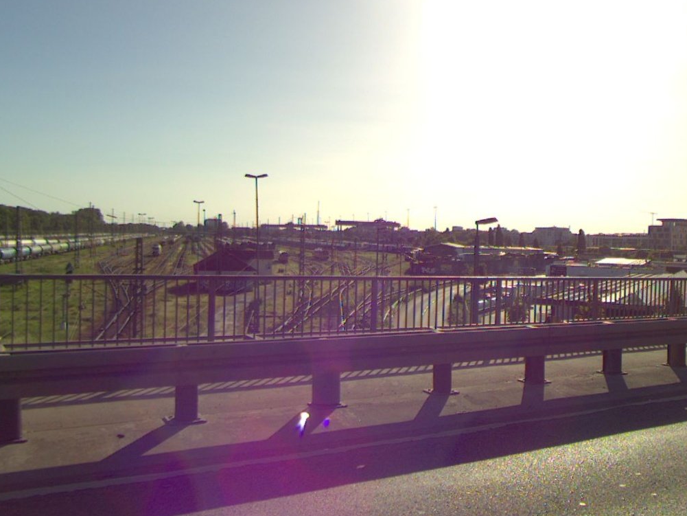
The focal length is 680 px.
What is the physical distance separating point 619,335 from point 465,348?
94.1 inches

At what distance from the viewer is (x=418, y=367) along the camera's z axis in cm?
802

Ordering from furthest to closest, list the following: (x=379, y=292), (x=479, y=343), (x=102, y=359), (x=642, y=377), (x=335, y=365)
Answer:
(x=379, y=292)
(x=642, y=377)
(x=479, y=343)
(x=335, y=365)
(x=102, y=359)

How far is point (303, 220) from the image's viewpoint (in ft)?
198

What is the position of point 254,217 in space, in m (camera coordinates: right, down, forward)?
(-4.31, -1.90, 33.65)

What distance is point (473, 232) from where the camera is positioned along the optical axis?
24031mm

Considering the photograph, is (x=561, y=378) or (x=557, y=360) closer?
(x=561, y=378)

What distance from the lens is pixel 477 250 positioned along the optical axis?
2390 centimetres

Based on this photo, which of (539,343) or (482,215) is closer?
(539,343)

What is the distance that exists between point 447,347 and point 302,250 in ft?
178

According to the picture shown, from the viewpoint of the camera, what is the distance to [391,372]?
25.1 feet

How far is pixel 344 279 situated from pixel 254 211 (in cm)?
2464

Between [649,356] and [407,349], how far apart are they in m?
4.42

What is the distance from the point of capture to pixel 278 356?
587 centimetres

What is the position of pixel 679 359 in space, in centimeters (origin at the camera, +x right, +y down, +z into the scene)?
(455, 132, 883)

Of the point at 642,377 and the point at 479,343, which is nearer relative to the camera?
the point at 479,343

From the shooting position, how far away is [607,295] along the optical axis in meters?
12.3

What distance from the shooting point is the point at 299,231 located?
60568 mm

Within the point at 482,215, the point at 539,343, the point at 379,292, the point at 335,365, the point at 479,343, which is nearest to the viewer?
the point at 335,365

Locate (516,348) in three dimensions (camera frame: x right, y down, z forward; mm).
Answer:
(1869, 940, 7164)

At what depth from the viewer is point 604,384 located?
294 inches

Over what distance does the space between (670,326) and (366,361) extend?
4643mm

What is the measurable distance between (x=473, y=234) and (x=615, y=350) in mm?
15991
